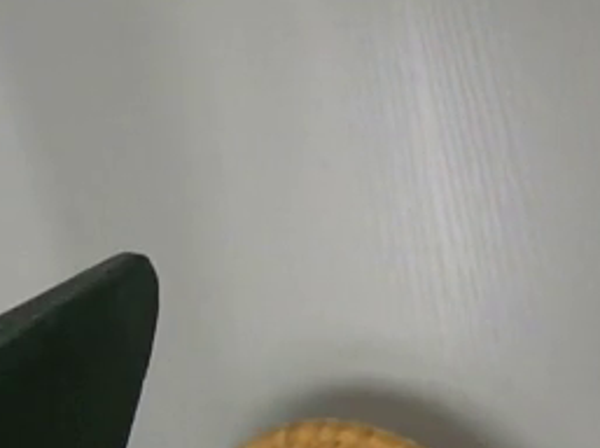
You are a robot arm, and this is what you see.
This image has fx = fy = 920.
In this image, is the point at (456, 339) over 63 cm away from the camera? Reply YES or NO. NO
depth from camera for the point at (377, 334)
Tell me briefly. About 35.1 cm from the camera.
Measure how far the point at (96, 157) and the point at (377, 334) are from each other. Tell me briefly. Best guess: 14.8 cm.
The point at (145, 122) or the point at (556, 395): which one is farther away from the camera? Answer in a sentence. The point at (145, 122) is the farther one.
